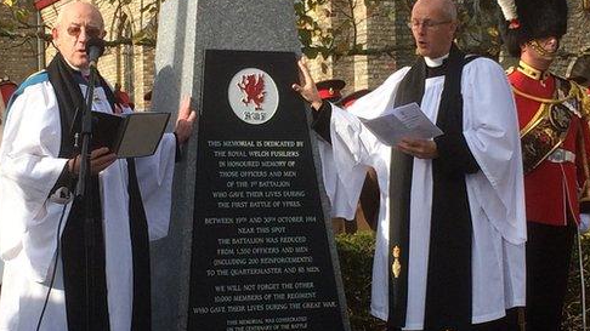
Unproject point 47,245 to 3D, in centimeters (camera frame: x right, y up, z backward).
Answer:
(-119, -39, -664)

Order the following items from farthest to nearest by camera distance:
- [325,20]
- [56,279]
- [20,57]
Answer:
[20,57] → [325,20] → [56,279]

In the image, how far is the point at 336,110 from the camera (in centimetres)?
756

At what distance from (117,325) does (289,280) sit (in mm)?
1061

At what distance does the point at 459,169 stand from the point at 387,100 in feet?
2.30

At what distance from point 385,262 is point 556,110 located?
1.57 meters

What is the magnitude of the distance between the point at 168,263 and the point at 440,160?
5.09ft

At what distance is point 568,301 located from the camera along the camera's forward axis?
10.5 meters

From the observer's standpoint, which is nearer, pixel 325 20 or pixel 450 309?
pixel 450 309

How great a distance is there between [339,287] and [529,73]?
6.18ft

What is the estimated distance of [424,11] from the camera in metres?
7.36

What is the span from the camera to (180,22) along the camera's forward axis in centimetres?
747

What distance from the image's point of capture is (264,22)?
7436mm

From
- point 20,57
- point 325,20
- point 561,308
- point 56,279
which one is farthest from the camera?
point 20,57

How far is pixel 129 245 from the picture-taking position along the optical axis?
682 centimetres

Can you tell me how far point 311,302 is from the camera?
740 cm

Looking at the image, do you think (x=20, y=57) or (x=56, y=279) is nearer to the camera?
(x=56, y=279)

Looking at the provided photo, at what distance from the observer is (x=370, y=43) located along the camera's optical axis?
21.1 m

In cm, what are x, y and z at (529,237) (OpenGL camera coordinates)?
(139, -43, -821)

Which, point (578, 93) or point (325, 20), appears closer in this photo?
point (578, 93)

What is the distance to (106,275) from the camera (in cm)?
674

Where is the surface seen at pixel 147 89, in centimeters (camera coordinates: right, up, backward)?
(-302, 157, -2818)

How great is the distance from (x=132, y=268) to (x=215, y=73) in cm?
118
